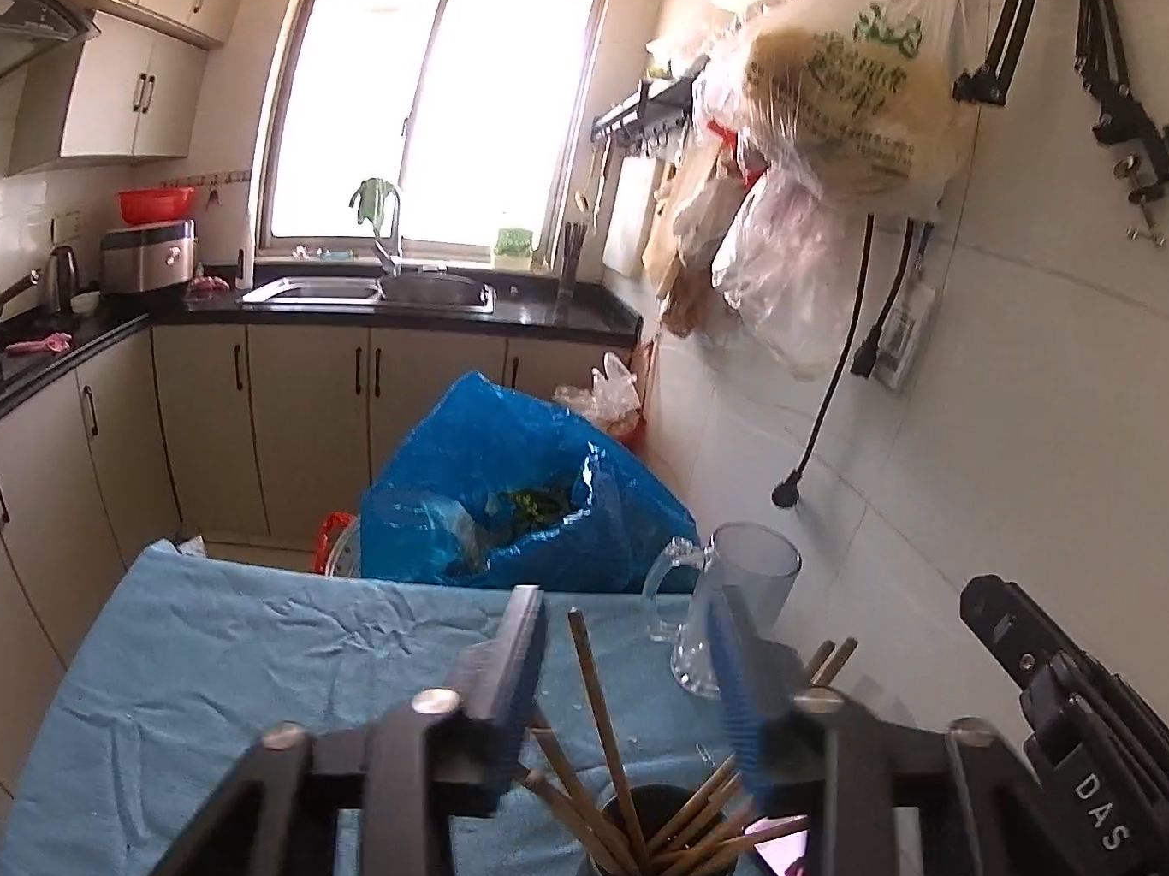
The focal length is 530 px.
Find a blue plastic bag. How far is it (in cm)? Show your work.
Location: (488, 442)
Opposite edges: (383, 473), (673, 495)
Apparent size = √((673 − 383)² + (495 − 473)²) = 291 px
Actual size ≈ 41.8 cm
Distance from the camera = focal length × actual size ÷ apparent size = 530 × 41.8 ÷ 291 = 76.1 cm
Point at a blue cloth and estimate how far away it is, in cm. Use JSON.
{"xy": [198, 654], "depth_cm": 33.0}
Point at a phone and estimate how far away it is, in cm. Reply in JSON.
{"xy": [778, 855], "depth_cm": 30.3}
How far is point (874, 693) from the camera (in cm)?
50.0
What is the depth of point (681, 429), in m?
1.073
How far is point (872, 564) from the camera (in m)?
0.536
